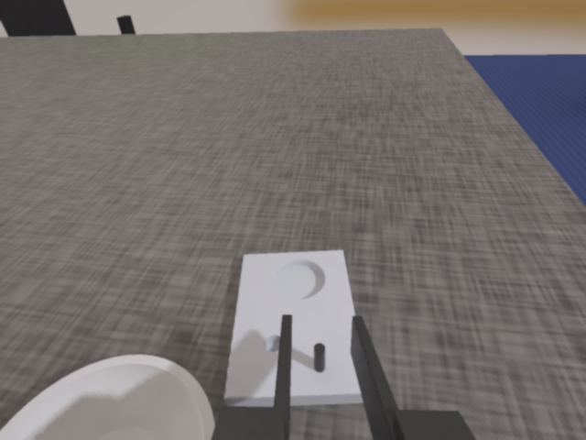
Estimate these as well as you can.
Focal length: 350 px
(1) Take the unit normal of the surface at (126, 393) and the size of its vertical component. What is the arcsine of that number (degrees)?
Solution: 47°
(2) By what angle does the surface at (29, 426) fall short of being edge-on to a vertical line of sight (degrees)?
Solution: 26°
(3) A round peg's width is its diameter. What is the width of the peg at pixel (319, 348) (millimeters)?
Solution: 5 mm
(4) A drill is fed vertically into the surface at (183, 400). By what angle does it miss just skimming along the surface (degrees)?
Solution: 35°
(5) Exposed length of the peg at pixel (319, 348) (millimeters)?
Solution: 15 mm
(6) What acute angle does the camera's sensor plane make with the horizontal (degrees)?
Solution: 52°
